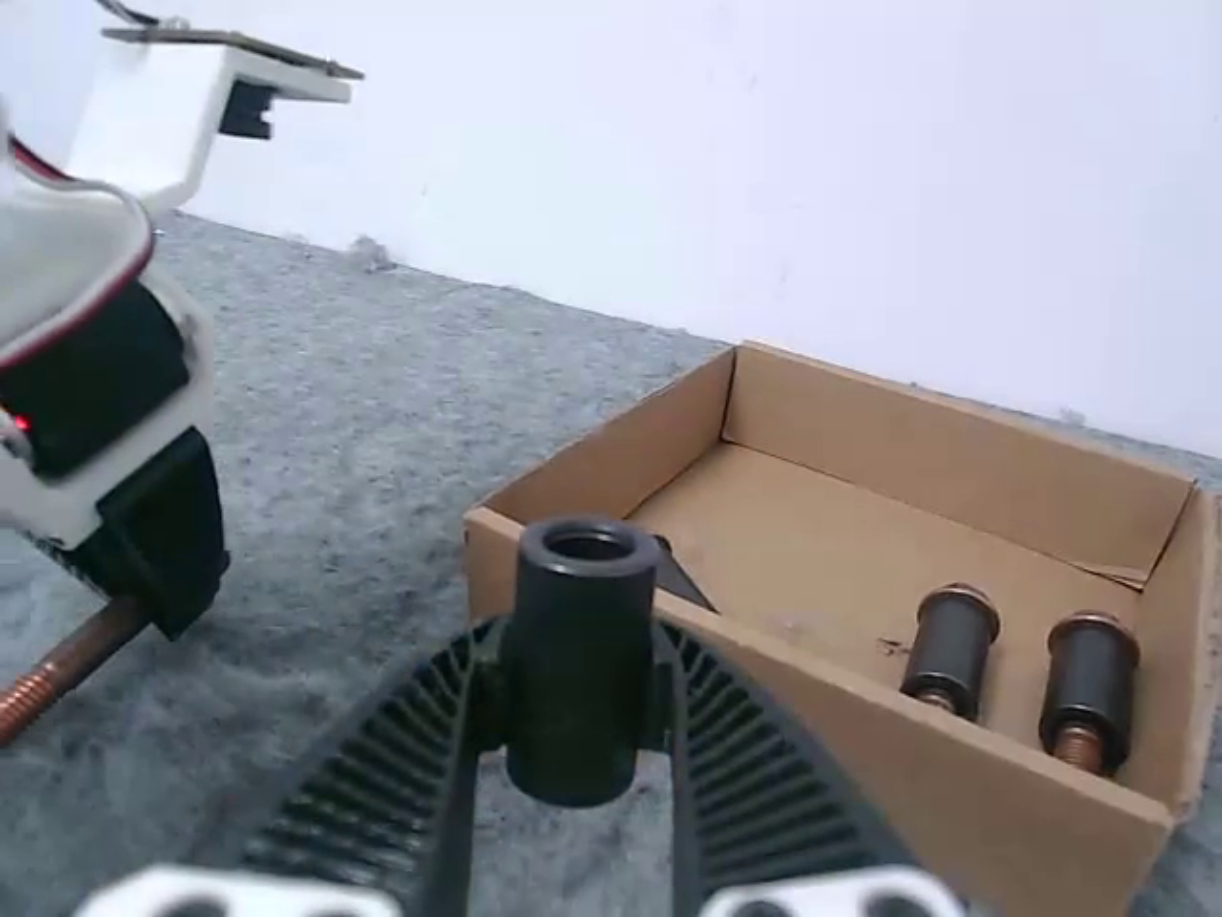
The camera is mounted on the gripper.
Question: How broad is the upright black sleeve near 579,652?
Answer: 2.0cm

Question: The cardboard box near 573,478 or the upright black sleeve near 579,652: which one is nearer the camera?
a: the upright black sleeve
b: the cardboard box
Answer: a: the upright black sleeve

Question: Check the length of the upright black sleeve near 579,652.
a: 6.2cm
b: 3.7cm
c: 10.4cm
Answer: b: 3.7cm

